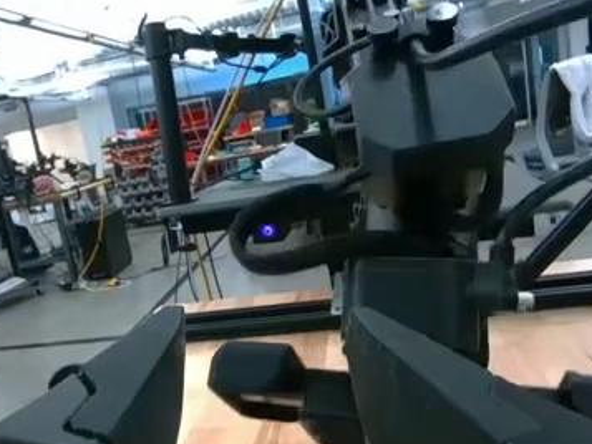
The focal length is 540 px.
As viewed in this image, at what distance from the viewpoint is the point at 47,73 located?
15.627ft

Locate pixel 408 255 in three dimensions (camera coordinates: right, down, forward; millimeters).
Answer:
(42, 13, 214)

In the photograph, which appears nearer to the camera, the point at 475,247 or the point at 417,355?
the point at 417,355

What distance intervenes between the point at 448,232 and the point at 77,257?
13.289 feet

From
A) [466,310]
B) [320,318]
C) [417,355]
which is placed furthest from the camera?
[320,318]

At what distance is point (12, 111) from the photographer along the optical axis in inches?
178.52

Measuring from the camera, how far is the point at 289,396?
231 mm

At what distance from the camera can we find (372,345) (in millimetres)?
92

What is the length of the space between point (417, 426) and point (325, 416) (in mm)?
151

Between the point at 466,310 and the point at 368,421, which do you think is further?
the point at 466,310

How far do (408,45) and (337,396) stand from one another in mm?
141

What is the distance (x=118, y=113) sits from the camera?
15.687ft

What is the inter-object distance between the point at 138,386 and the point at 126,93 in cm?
508.8

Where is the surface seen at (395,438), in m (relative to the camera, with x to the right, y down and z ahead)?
(0.015, 0.033, 0.085)

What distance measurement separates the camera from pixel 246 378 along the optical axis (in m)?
0.233

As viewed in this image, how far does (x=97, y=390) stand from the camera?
0.065 meters

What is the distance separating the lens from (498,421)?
6.5cm

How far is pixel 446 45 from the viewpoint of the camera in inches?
8.20

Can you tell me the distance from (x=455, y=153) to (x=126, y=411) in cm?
15.7

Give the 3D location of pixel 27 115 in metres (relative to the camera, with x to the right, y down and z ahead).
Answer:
(-2.407, -0.964, 4.538)

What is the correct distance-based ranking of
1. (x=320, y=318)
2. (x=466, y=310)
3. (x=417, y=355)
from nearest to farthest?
(x=417, y=355)
(x=466, y=310)
(x=320, y=318)

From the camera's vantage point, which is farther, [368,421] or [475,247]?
[475,247]
